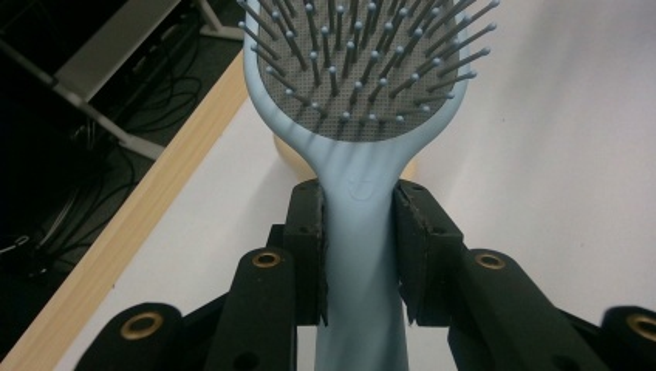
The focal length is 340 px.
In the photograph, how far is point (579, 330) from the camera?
65 millimetres

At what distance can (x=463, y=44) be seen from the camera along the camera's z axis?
0.093 metres

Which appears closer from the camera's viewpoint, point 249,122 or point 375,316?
point 375,316

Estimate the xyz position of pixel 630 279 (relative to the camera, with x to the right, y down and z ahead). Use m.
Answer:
(0.204, 0.063, 0.225)

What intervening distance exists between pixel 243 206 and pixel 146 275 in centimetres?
12.1

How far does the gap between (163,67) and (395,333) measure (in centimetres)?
207.1

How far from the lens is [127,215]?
0.421 m

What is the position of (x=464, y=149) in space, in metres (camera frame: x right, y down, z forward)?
(0.124, -0.033, 0.305)

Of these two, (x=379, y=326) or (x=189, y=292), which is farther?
(x=189, y=292)

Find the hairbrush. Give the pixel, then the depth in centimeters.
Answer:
[364,93], 9.6 centimeters

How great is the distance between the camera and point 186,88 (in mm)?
1670

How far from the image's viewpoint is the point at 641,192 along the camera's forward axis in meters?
0.247

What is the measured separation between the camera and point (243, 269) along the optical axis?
68 millimetres

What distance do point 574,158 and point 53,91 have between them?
1.633 m

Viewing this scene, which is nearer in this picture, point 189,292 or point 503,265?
point 503,265

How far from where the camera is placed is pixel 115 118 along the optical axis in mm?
1707

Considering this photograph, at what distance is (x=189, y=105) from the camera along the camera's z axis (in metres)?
1.604

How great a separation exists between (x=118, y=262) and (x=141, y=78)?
1.768 meters
